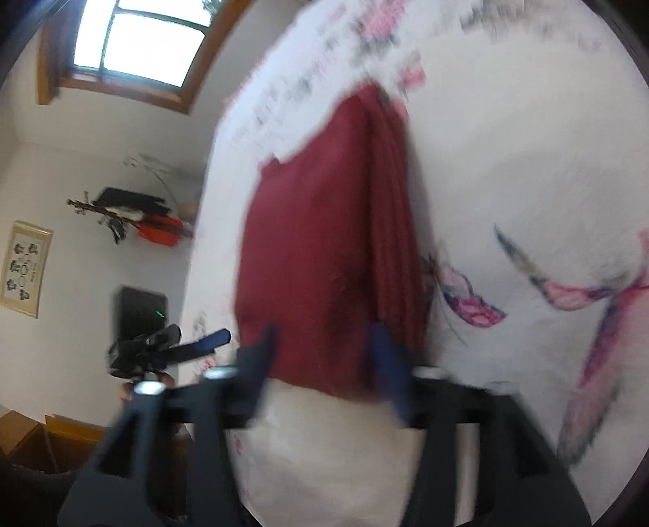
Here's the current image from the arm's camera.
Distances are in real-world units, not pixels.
(1) how far the spot at pixel [183, 419] from the spot at pixel [219, 92]
Tell me briefly.
Solution: 2187 mm
(2) distance from the spot at pixel [523, 330] to the spot at pixel [252, 143]? Tell me briefly.
Solution: Looks like 774 mm.
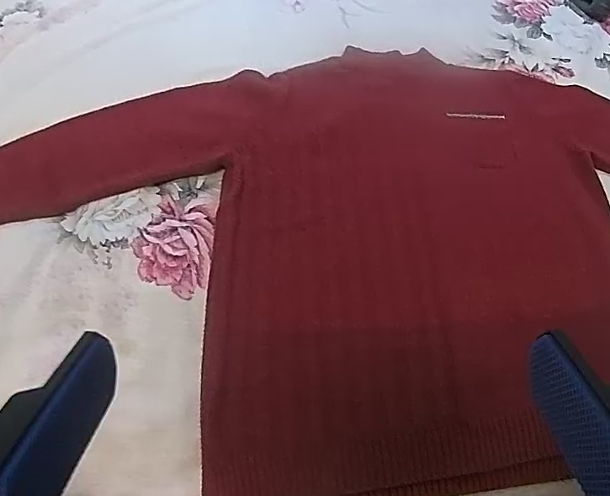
(3) how far the spot at pixel [58, 231] from the spot at pixel [328, 216]
Tell me briefly.
Solution: 301 mm
(4) distance from the spot at pixel [453, 104] to the spot at pixel [363, 393]? Tell me briefly.
Solution: Looks like 409 mm.
